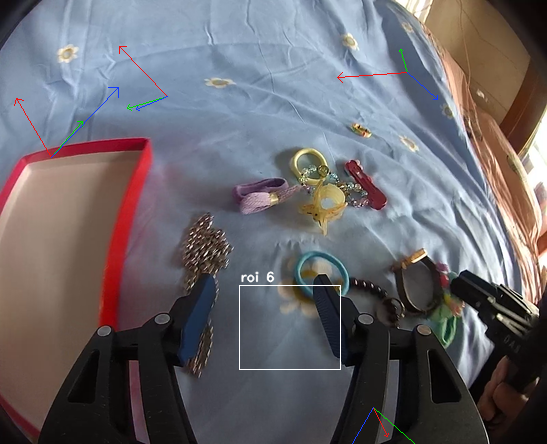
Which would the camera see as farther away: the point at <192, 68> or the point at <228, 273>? point at <192, 68>
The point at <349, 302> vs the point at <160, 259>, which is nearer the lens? point at <349, 302>
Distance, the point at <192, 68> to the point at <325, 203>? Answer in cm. 32.3
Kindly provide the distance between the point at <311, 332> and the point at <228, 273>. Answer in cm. 6.9
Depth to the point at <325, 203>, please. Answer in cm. 15.8
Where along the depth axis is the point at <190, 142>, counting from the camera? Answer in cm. 19.4
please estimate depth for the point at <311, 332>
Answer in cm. 12.3
